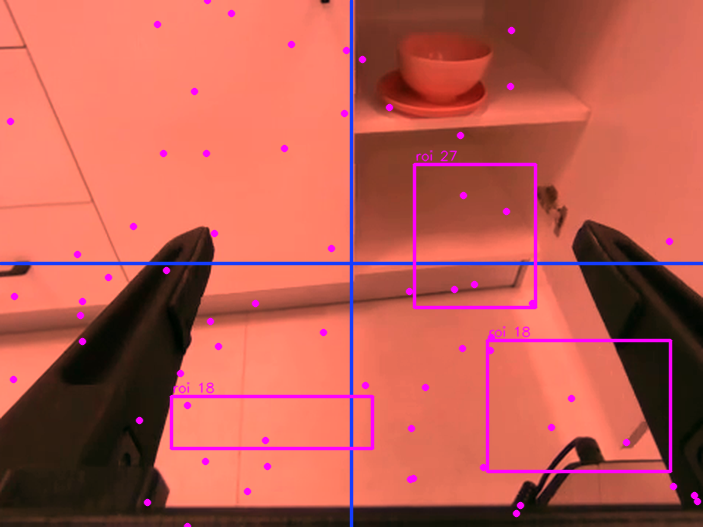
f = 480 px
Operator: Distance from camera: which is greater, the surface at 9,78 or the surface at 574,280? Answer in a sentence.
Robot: Of the surface at 9,78 and the surface at 574,280, the one farther from the camera is the surface at 574,280.
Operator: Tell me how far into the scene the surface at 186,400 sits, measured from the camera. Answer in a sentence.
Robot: In this image, the depth of the surface at 186,400 is roughly 30.5 in.
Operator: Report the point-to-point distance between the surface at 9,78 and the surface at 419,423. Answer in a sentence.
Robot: Between the surface at 9,78 and the surface at 419,423, the distance is 28.3 in.
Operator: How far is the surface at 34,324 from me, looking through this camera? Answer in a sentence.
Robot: In this image, the depth of the surface at 34,324 is roughly 33.9 in.
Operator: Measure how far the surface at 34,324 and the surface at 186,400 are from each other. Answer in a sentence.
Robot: The actual distance between the surface at 34,324 and the surface at 186,400 is close to 13.0 in.
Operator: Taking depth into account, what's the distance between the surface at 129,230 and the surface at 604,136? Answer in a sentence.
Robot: The straight-line distance between the surface at 129,230 and the surface at 604,136 is 28.0 in.
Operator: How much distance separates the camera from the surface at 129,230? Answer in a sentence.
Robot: In camera coordinates, the surface at 129,230 has a depth of 28.2 in.
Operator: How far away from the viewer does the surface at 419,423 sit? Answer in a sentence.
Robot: In camera coordinates, the surface at 419,423 has a depth of 29.5 in.
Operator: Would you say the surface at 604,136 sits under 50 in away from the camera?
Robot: yes
